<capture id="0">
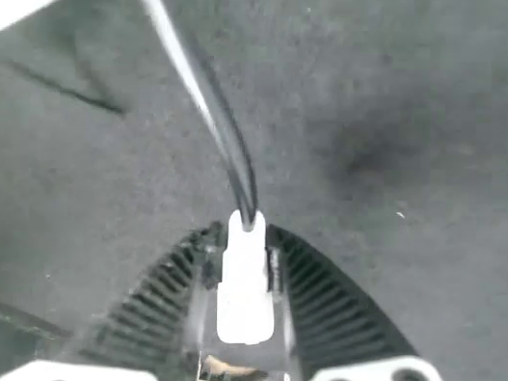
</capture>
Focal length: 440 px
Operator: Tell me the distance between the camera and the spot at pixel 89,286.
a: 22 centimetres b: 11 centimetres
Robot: a
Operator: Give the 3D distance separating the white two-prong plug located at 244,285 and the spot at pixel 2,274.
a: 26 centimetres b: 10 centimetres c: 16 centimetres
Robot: c
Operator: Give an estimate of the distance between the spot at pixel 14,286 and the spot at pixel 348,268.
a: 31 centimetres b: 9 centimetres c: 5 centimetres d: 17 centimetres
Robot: d
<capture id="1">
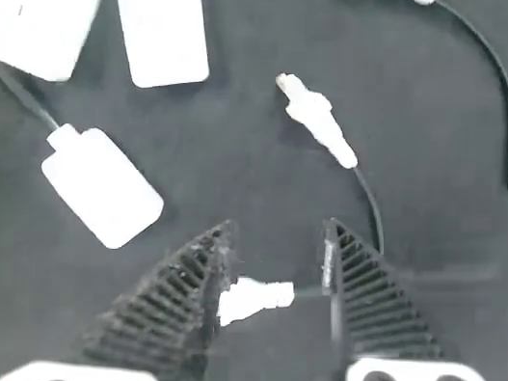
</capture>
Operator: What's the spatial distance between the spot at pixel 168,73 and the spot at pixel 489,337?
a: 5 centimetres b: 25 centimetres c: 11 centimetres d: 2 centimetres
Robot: b
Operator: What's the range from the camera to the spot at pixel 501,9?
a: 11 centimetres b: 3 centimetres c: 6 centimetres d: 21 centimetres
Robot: d
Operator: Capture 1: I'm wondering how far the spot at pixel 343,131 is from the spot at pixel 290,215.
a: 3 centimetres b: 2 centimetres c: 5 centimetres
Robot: c
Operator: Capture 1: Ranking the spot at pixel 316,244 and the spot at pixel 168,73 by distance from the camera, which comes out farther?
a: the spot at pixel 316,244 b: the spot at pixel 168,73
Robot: a
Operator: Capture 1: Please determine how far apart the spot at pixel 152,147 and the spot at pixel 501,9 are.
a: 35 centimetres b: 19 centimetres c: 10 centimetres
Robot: b
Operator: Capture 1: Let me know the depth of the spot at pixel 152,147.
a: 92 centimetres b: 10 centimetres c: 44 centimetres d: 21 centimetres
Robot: d
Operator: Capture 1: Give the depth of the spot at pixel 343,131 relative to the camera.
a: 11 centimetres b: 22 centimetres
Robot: b
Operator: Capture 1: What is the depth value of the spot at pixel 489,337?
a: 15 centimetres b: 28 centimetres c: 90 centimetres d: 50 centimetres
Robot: b
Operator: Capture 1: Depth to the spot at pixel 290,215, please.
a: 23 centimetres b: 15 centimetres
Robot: a
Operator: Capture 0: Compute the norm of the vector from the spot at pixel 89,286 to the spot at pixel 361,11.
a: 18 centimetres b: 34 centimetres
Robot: a
